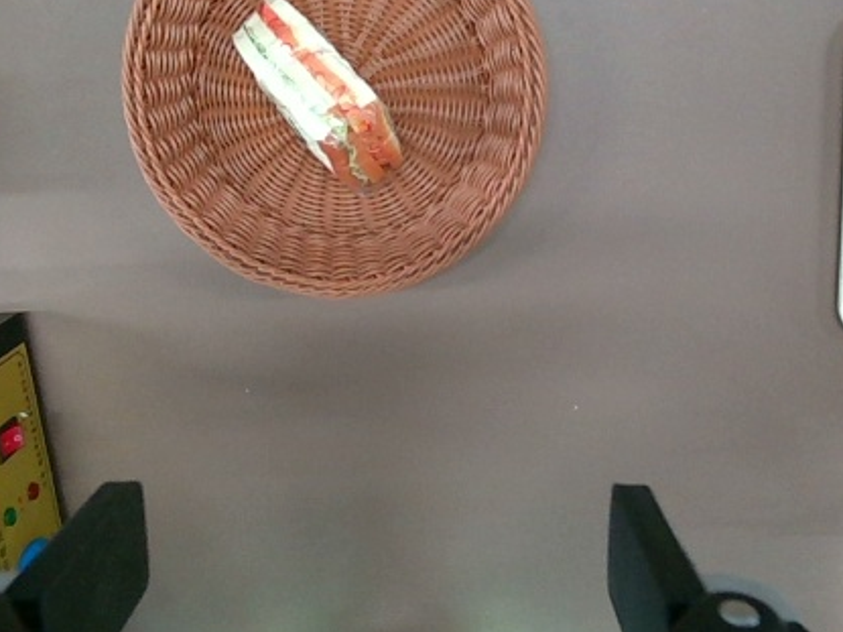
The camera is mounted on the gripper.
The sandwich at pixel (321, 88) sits 36.2 cm from the gripper's fingertips.
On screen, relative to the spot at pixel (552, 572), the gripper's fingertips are higher.
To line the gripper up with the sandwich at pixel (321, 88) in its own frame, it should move 6.0 cm left and 9.3 cm up.
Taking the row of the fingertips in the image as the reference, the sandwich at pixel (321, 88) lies above it.
